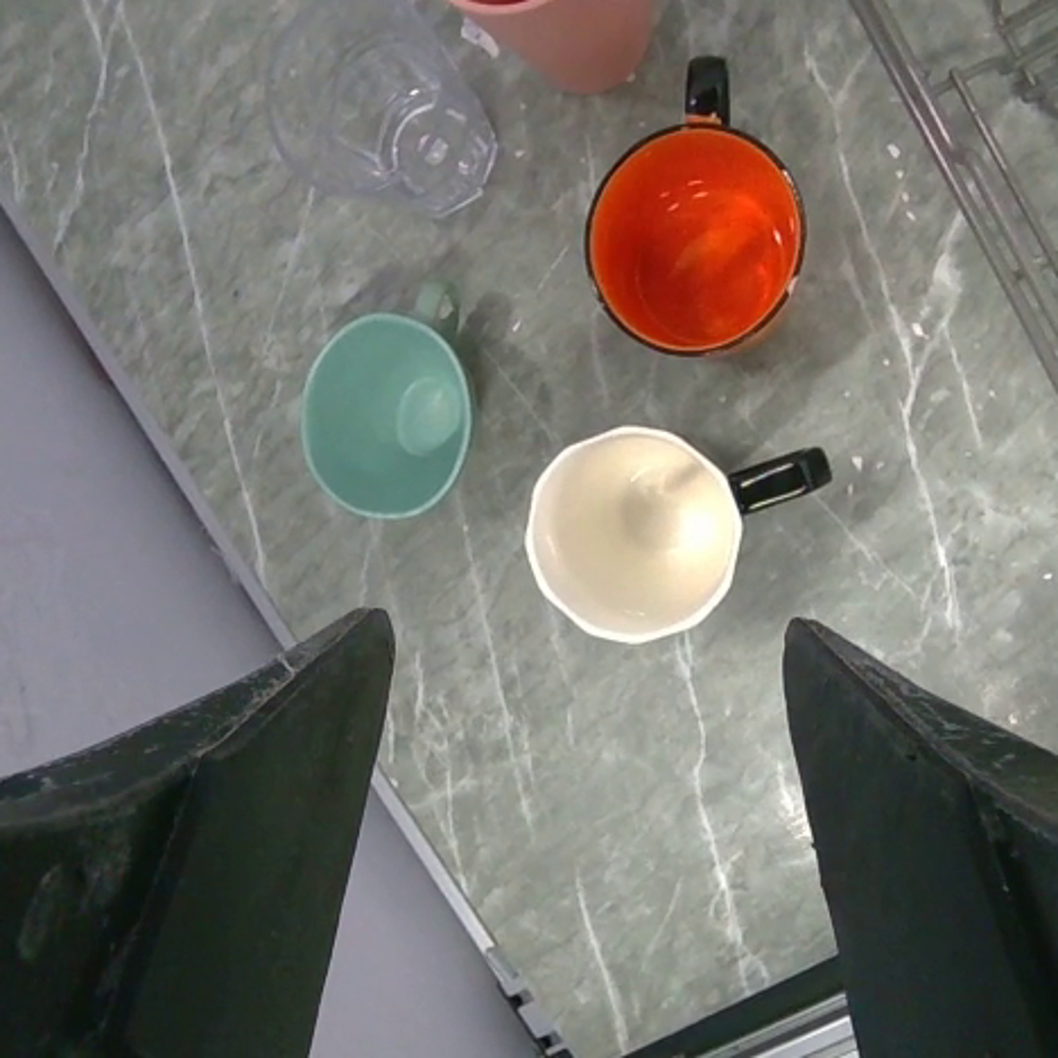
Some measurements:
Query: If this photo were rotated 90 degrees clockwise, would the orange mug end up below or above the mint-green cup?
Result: Below
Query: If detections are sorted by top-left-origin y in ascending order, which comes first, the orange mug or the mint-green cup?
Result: The orange mug
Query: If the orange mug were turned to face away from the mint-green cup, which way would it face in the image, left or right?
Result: Right
